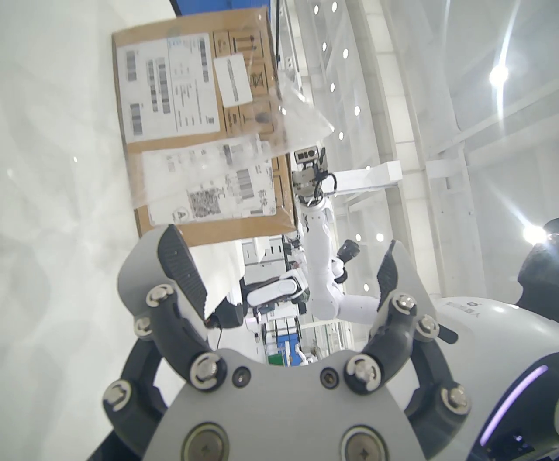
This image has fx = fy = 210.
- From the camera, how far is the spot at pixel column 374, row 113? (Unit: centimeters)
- 572 centimetres
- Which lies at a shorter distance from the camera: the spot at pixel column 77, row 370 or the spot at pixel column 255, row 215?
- The spot at pixel column 77, row 370
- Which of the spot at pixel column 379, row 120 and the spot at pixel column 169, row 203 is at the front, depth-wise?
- The spot at pixel column 169, row 203
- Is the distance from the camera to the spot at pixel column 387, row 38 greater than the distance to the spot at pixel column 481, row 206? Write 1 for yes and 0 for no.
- 1
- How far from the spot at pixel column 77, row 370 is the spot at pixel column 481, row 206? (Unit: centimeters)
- 611 centimetres
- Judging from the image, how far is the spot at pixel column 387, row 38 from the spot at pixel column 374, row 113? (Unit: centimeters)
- 200 centimetres
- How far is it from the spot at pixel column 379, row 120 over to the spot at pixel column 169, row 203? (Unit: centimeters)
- 679 centimetres
